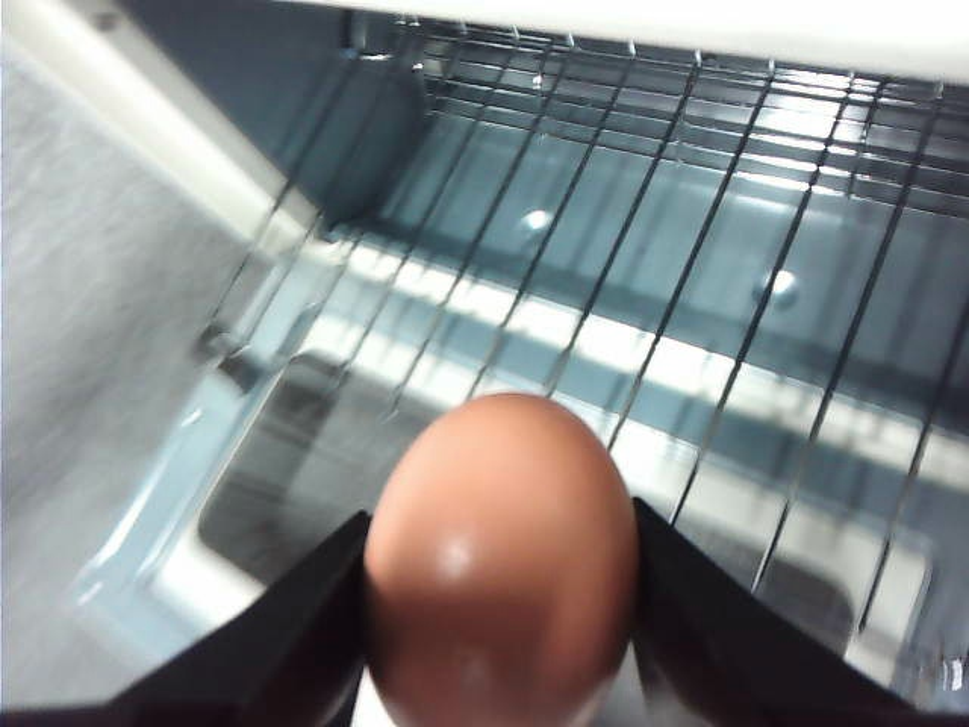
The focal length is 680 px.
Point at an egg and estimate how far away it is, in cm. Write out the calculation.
Pixel: (500, 553)
Edge pixels: (365, 560), (636, 560)
Span in the image = 636 - 365 = 271 px
Actual span: about 3.8 cm
Depth = focal length * actual span / span in the image = 680 * 3.8 / 271 = 9.5 cm
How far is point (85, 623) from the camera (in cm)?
31.9
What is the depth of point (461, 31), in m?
0.30
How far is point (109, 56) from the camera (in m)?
0.20
